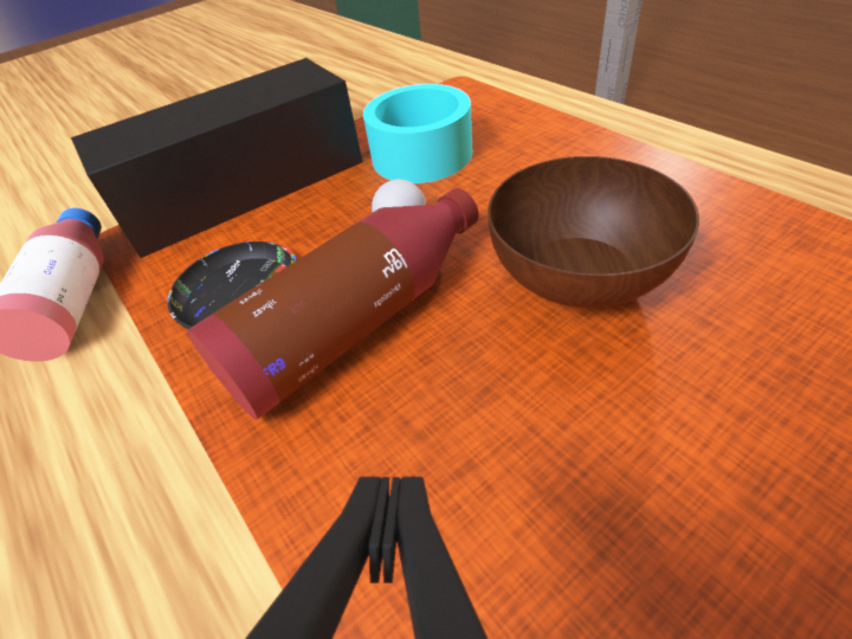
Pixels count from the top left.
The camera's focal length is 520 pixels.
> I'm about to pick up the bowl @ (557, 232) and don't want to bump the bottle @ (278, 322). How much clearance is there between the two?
1.7 cm
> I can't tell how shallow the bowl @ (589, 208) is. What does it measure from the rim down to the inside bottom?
5.0 cm
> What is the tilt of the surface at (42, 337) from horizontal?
90°
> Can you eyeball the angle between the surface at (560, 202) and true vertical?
33°
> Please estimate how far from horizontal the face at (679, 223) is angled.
75°
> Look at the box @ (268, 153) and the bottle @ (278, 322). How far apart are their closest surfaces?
14.3 cm
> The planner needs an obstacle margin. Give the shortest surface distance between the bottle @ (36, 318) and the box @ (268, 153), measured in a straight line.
1.3 cm
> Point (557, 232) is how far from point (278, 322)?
21.5 cm
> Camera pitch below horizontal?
46°
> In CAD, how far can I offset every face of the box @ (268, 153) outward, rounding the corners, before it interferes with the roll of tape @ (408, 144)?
1.0 cm
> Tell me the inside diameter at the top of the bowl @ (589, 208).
12.2 cm
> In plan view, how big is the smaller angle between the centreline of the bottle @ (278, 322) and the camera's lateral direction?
45°
